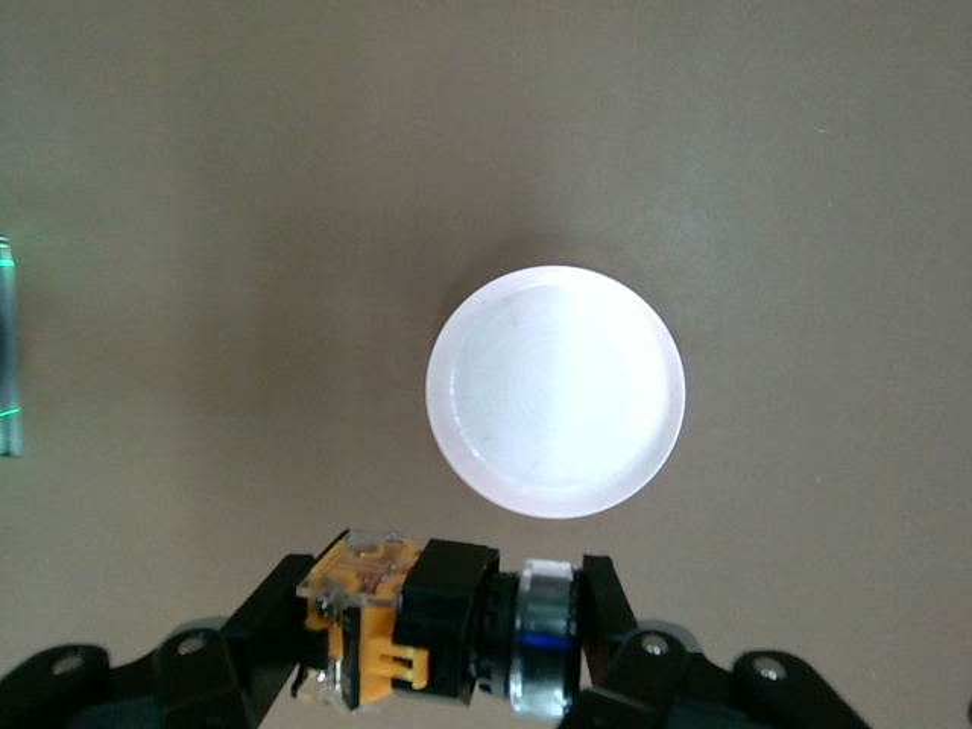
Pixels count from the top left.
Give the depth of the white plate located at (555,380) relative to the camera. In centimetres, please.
43.7 cm

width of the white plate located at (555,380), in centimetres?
18.6 cm

